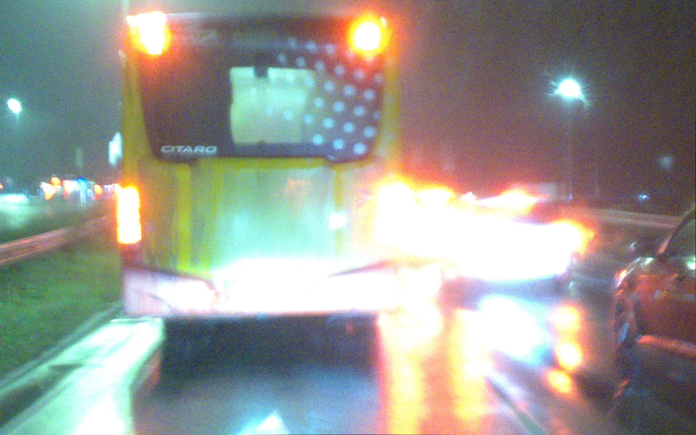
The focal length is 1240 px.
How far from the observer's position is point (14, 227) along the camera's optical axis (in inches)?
719

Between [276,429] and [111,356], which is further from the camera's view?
[111,356]

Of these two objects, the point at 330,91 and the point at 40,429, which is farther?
the point at 330,91

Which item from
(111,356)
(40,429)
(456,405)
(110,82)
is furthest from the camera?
(111,356)

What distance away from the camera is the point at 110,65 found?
10.7 metres

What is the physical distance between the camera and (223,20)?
35.1ft

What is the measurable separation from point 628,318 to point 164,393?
13.0 feet

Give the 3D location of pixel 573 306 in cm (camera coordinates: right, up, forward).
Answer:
(295, -120, 1605)

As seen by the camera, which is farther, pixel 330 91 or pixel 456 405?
pixel 330 91

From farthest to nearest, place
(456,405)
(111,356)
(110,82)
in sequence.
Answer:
(111,356), (110,82), (456,405)

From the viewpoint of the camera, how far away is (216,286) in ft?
35.2

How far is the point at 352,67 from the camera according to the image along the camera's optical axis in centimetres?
1077

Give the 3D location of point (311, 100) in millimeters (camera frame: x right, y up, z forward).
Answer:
(-295, 970, 10753)

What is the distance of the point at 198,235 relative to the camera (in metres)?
10.7

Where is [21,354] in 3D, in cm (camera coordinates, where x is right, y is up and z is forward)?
(-291, -126, 1118)

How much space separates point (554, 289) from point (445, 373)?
7.88m

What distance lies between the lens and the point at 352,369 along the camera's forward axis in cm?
1058

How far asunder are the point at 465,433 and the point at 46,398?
3.20 m

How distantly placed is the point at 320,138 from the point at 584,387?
306cm

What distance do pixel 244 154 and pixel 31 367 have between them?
2.54 meters

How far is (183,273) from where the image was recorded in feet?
35.3

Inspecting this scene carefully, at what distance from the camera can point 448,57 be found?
58.3 meters

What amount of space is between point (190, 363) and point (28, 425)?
2.86 meters
